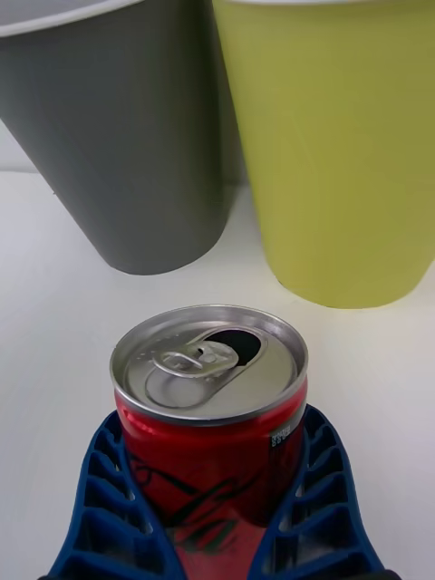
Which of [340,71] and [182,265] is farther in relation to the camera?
[182,265]

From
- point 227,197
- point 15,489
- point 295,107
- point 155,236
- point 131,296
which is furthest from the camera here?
point 227,197

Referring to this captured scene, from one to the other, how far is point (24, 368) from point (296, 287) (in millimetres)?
258

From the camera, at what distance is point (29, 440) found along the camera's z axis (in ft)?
0.912

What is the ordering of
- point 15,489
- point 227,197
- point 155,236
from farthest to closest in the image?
point 227,197
point 155,236
point 15,489

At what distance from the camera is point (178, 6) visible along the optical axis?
20.9cm

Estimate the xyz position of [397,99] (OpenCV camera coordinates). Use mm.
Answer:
(82, -87, 158)

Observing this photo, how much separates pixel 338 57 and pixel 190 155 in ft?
0.514

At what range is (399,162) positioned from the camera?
0.187 meters

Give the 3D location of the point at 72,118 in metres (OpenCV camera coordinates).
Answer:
(-0.093, -0.115, 0.232)

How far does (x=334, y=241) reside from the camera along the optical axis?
0.249m

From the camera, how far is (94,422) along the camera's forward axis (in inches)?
11.02

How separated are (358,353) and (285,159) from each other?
162 mm

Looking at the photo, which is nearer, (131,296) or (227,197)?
(131,296)

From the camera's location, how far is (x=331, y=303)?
1.017ft

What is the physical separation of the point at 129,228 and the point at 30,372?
15.8 cm

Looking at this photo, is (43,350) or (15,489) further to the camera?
(43,350)

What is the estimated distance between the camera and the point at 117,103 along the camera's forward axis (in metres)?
0.228

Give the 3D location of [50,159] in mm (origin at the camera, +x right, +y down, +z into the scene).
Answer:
(-124, -101, 268)

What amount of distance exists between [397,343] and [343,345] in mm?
41

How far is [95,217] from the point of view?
0.317 metres

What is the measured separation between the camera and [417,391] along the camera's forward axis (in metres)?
0.256

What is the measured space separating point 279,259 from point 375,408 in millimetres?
139
